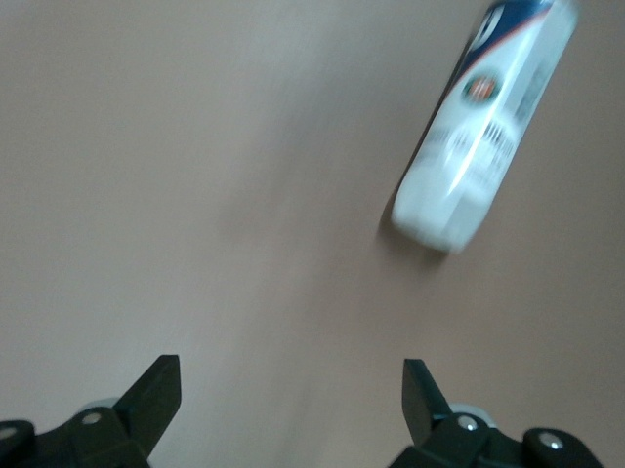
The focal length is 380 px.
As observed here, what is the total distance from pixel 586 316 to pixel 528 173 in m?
0.16

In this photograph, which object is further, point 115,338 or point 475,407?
point 475,407

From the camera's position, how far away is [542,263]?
38.1 cm

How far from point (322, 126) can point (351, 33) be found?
0.295 feet

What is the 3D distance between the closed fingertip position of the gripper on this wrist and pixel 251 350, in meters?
0.18

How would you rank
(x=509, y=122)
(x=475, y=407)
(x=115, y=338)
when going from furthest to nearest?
(x=475, y=407)
(x=115, y=338)
(x=509, y=122)

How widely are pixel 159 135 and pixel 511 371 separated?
0.40 m

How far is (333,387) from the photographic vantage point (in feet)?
1.15

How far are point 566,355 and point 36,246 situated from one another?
50.8cm

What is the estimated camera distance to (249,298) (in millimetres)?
336

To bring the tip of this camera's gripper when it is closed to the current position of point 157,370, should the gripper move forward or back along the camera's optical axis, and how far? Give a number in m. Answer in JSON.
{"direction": "back", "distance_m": 0.030}

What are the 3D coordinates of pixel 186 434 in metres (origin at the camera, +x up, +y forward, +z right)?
(-0.172, 0.329, -0.113)

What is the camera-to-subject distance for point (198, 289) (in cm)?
32.9

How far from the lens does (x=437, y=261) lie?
36.4 cm

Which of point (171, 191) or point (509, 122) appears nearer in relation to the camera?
point (509, 122)

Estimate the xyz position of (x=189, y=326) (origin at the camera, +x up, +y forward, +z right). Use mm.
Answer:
(-77, 328, -109)

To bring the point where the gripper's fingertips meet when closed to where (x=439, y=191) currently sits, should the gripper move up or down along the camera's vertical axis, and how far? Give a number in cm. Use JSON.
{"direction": "up", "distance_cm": 9.9}

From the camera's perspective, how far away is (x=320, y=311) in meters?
0.35

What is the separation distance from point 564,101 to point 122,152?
42.7cm

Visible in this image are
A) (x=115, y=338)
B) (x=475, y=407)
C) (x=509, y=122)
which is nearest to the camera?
(x=509, y=122)

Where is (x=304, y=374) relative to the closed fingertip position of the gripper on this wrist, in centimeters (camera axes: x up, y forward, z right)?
(-6.3, 18.1, 0.0)

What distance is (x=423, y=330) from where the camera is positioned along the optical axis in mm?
363

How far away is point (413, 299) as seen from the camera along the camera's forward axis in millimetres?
361

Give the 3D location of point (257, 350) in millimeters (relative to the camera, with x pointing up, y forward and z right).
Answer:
(-100, 338, -52)

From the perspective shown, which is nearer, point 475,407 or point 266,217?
point 266,217

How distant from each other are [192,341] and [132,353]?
51mm

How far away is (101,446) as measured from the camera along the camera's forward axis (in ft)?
0.30
